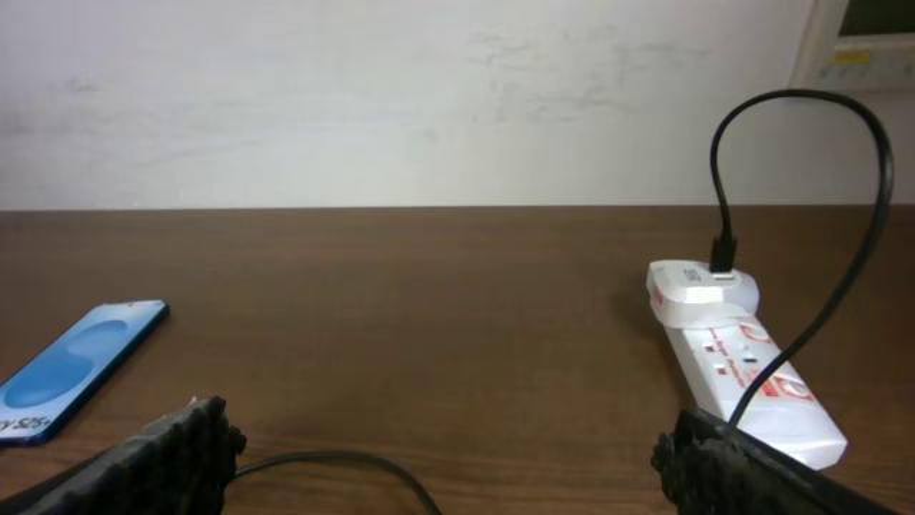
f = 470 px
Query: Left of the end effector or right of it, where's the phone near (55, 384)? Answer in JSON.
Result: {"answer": "left"}
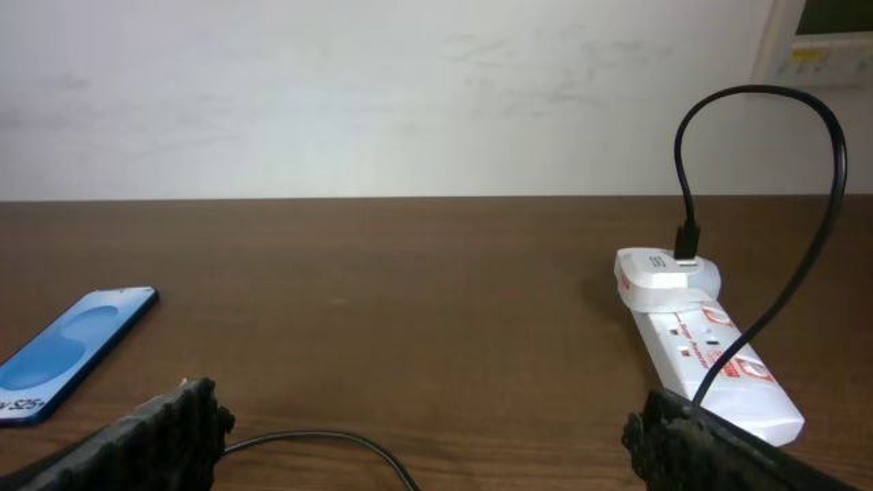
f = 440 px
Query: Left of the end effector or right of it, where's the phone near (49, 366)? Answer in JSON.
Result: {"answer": "left"}
